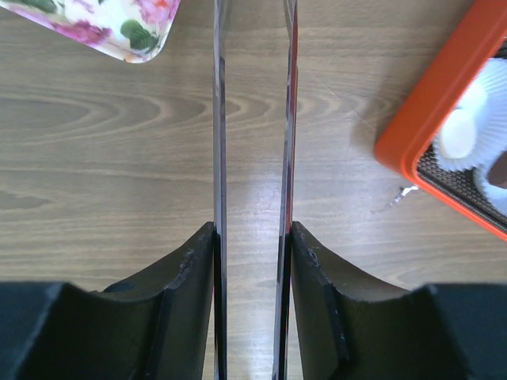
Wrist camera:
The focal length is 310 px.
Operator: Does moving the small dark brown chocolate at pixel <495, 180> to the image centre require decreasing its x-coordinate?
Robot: Yes
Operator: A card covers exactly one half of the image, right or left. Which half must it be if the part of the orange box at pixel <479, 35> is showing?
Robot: Left
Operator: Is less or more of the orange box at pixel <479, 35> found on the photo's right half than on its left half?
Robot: More
